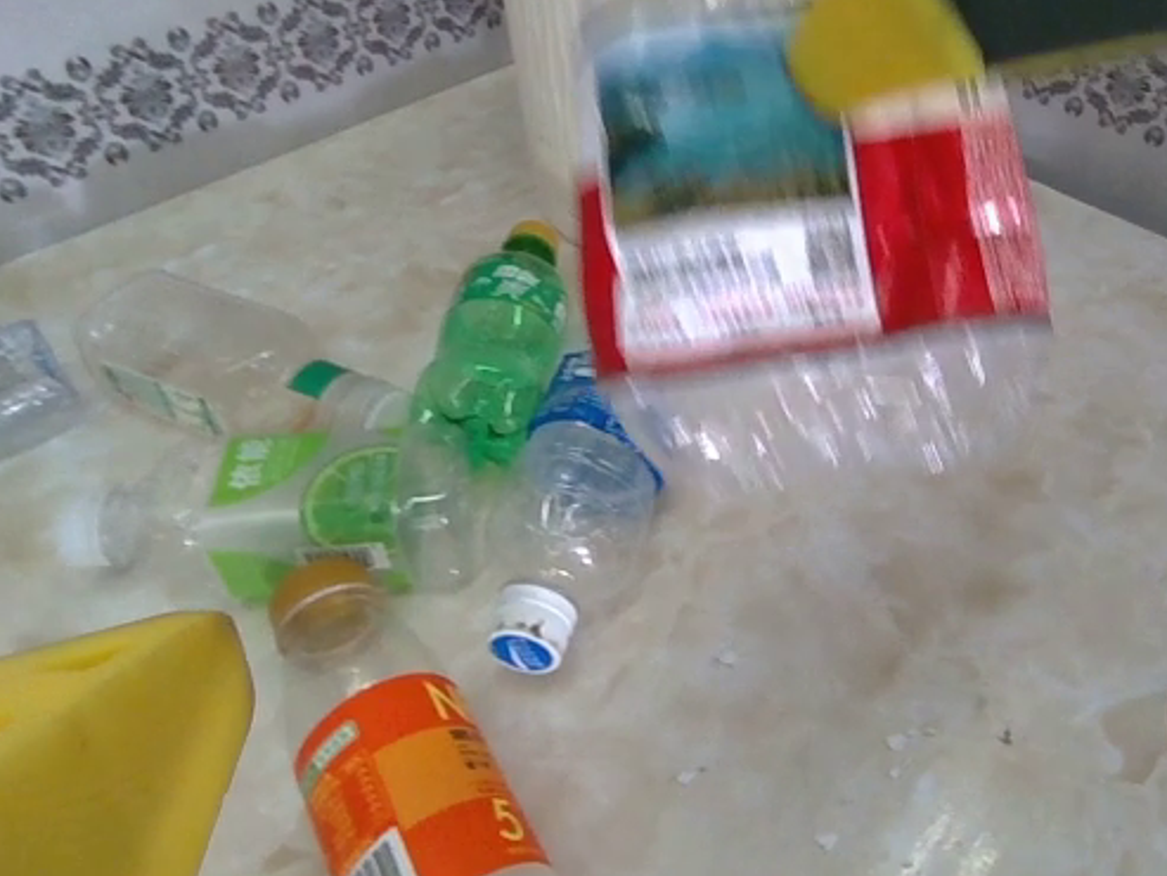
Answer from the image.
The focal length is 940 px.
1. If depth keying removed only the more distant of the orange label near (413, 803) and the green bottle near (486, 379), would the green bottle near (486, 379) stay in the picture?
No.
2. With y measured downward from the top of the image, whose center has the lower y number, the orange label near (413, 803) or the green bottle near (486, 379)?
The green bottle.
3. Once the picture is rotated 180 degrees, which would have the smaller top-origin y pixel value, the green bottle near (486, 379) or the orange label near (413, 803)?
The orange label.
4. Pulled directly away from the camera, would the green bottle near (486, 379) lead the way ahead of the orange label near (413, 803)?
Yes.
